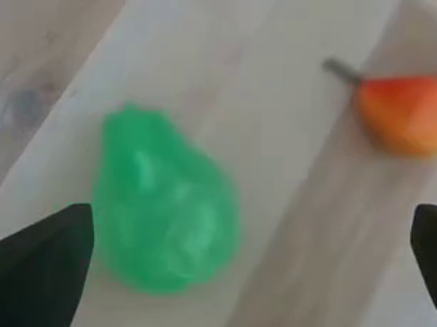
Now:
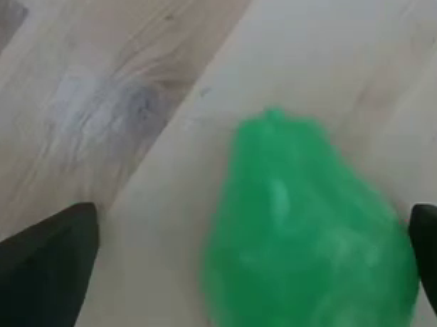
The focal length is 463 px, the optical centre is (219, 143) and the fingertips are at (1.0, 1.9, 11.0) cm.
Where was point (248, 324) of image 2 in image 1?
[122, 255]
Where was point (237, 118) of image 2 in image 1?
[100, 112]
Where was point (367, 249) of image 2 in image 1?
[203, 194]
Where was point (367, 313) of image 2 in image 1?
[204, 235]
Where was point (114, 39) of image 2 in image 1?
[2, 52]
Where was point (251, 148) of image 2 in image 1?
[116, 131]
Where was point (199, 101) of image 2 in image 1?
[71, 100]
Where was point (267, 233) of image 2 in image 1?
[134, 190]
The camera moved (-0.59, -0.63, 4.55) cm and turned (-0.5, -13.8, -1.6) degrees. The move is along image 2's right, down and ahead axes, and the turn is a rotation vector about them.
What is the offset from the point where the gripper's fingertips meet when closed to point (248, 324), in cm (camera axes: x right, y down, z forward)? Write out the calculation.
Same point in image 1: (122, 255)
Lens distortion: small
Without the rotation = (122, 255) rotated by (0.5, 13.8, 1.6) degrees = (232, 247)
Disparity in y = 247 - 324 = -77 px
Pixels from centre = 247 - 143 = 104 px
Depth = (focal length * move down - pixels from centre * move ahead) / disparity = (463 * (-0.63) - 104 * 4.55) / (-77) = (-291.69 - 473.2) / (-77) = -764.89 / (-77) = 9.9 cm
Right of the camera = (x - centre x) * depth / focal length = (248 - 219) * 9.9 / 463 = 0.6 cm
Down from the camera = (y - centre y) * depth / focal length = (324 - 143) * 9.9 / 463 = 3.9 cm
Offset = (right, down, depth) - fingertips = (0.6, 3.9, 9.9) - (1.0, 1.9, 11.0) = (-0.4, 2.0, -1.1) cm
Between the fingers? maybe
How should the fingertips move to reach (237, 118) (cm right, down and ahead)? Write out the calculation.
Same point in image 1: (100, 112)
Lens distortion: small
Without the rotation = (100, 112) rotated by (0.5, 13.8, 1.6) degrees = (215, 107)
Disparity in x = 215 - 237 = -22 px
Pixels from centre = 215 - 219 = -4 px
Depth = (focal length * move right - pixels from centre * move ahead) / disparity = (463 * (-0.59) - (-4) * 4.55) / (-22) = (-273.17 - (-18.2)) / (-22) = -254.97 / (-22) = 11.6 cm
Right of the camera = (x - centre x) * depth / focal length = (237 - 219) * 11.6 / 463 = 0.5 cm
Down from the camera = (y - centre y) * depth / focal length = (118 - 143) * 11.6 / 463 = -0.6 cm
Offset = (right, down, depth) - fingertips = (0.5, -0.6, 11.6) - (1.0, 1.9, 11.0) = (-0.5, -2.5, 0.6) cm
Between the fingers? no
